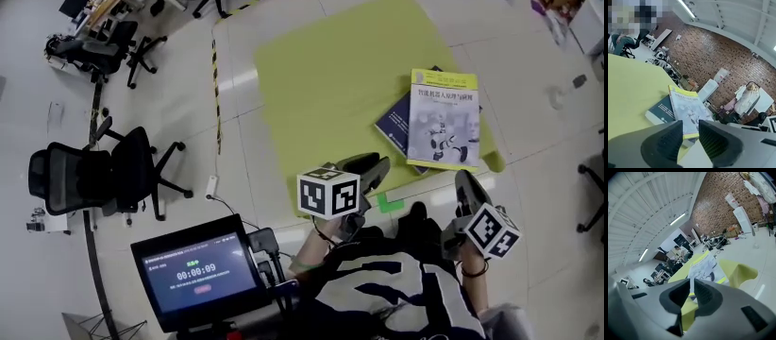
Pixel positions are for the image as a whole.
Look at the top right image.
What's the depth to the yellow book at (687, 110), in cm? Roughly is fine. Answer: Approx. 29cm
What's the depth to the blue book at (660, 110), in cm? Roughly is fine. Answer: Approx. 22cm
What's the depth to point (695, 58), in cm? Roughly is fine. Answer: Approx. 300cm
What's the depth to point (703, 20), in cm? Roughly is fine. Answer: Approx. 308cm
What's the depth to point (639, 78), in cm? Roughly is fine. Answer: Approx. 32cm
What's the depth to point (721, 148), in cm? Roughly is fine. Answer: Approx. 6cm
